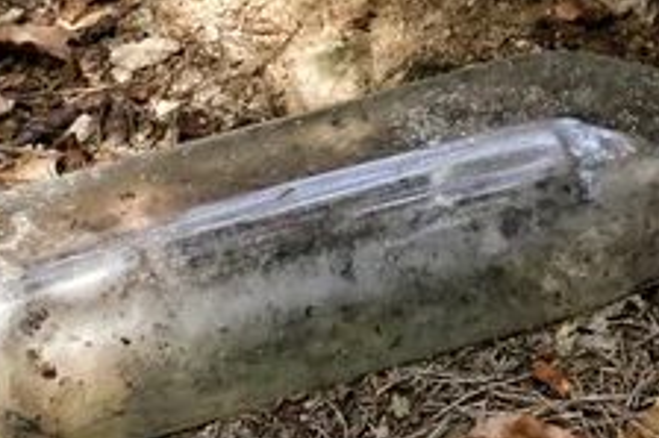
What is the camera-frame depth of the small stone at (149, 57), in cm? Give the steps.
Edges: (111, 75), (178, 41)
True size across the line of sight ≈ 2.7 cm
Size in pixels = √((178 − 111)² + (75 − 41)²) = 75 px
Focal length ≈ 1350 px
Depth = focal length × true size ÷ size in pixels = 1350 × 2.7 ÷ 75 = 48.6 cm
